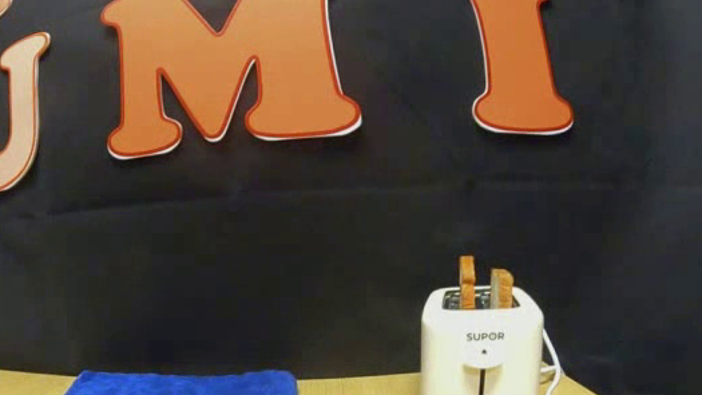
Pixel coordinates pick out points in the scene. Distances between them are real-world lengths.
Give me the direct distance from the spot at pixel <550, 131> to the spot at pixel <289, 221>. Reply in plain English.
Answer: A straight line from the spot at pixel <550, 131> to the spot at pixel <289, 221> would be 40.4cm long.
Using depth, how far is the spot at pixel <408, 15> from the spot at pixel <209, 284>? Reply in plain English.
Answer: The distance from the spot at pixel <408, 15> to the spot at pixel <209, 284> is 53.5cm.
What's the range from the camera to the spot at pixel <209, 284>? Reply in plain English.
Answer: Looking through the camera, the spot at pixel <209, 284> is about 57.5cm away.
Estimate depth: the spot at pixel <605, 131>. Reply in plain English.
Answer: The camera is separated from the spot at pixel <605, 131> by 56.1cm.
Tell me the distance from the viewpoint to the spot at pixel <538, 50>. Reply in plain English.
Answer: Relative to the camera, the spot at pixel <538, 50> sits at a depth of 56.3cm.
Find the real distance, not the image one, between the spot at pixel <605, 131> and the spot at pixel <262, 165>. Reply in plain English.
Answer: The distance from the spot at pixel <605, 131> to the spot at pixel <262, 165> is 51.4cm.
